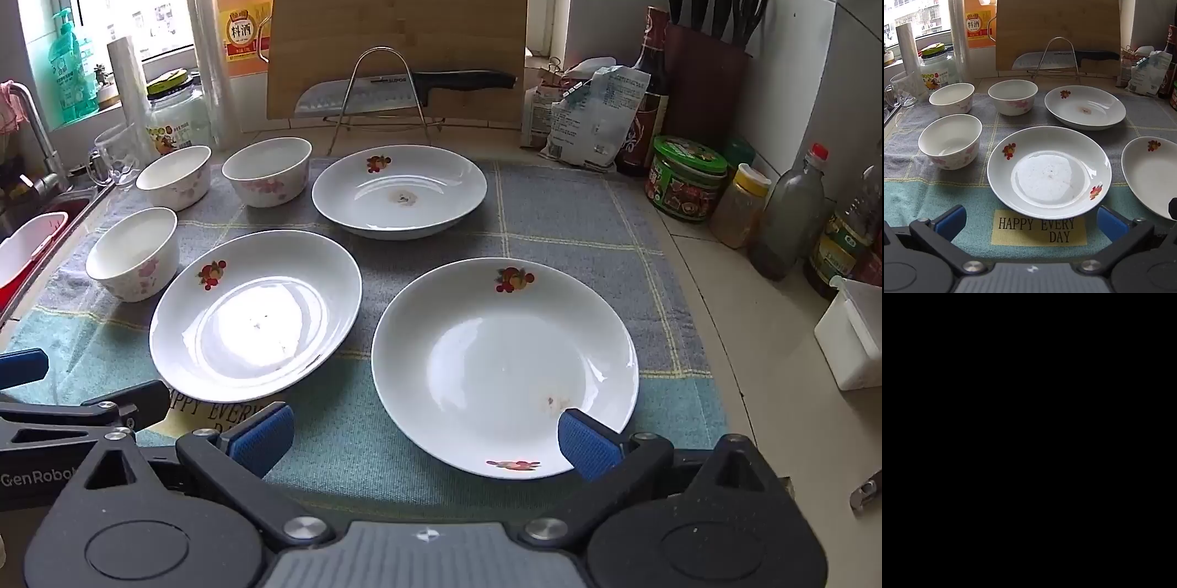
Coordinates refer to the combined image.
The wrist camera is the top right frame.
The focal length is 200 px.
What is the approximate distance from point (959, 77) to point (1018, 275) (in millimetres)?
621

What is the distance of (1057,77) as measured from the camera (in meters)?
0.611

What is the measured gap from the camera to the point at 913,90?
20.29 inches

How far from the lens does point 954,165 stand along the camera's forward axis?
0.298 metres

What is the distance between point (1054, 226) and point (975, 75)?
56.2 cm

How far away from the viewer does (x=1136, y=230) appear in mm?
78

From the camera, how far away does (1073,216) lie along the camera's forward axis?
0.219 m

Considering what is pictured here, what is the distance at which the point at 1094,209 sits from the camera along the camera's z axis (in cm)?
25.9

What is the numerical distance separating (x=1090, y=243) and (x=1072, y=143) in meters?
0.173

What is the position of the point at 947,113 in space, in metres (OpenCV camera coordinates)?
(-0.186, -0.076, 0.419)

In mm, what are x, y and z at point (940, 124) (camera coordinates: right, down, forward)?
(-168, -43, 347)

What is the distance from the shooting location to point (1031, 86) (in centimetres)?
45.3

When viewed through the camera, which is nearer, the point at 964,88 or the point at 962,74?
the point at 964,88

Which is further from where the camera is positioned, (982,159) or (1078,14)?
(1078,14)

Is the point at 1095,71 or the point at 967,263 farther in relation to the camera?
the point at 1095,71

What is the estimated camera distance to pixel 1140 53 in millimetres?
519

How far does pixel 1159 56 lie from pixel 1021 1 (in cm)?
42.4
